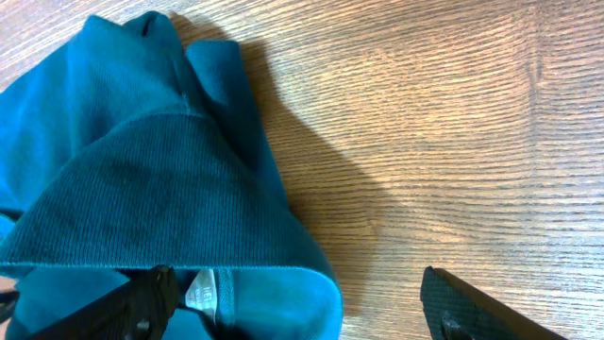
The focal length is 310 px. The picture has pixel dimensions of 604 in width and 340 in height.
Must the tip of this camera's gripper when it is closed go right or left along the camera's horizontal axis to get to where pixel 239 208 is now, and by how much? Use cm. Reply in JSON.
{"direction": "left", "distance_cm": 2.6}

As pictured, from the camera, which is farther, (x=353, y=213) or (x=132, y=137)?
(x=353, y=213)

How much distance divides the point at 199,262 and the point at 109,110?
109 mm

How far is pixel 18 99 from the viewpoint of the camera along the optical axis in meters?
0.213

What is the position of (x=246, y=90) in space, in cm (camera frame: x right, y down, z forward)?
(-2.9, -4.4, 17.1)

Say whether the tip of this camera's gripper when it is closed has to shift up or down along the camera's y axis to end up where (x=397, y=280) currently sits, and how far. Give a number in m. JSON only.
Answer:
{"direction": "down", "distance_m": 0.028}

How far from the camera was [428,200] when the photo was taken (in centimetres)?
15.4

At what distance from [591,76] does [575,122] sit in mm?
18

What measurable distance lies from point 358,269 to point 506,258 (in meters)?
0.074

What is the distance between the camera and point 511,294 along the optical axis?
150 mm

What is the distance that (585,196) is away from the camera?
130 mm

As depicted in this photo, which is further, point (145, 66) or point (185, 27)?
point (185, 27)

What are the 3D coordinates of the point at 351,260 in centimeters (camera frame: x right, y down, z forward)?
(3.1, 5.3, 17.8)

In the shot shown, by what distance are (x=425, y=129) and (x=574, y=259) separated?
3.45 inches

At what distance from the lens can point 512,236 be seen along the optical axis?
144 millimetres

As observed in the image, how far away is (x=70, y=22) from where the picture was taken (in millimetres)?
217

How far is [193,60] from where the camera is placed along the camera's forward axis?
16.1cm

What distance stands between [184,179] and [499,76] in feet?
0.479

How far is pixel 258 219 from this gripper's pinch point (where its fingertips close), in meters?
0.044

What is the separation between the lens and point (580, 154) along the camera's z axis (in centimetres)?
12.8

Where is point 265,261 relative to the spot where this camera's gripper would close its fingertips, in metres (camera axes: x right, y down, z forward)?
(-0.013, 0.002, 0.028)

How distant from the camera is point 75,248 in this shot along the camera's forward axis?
113mm

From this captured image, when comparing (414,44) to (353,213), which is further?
(353,213)

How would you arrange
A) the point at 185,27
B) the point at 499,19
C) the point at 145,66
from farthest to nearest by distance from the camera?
the point at 185,27, the point at 145,66, the point at 499,19

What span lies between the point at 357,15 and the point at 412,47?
0.031 metres

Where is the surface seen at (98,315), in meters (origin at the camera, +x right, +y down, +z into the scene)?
(-0.040, 0.029, 0.060)

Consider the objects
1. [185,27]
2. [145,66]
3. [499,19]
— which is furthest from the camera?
[185,27]
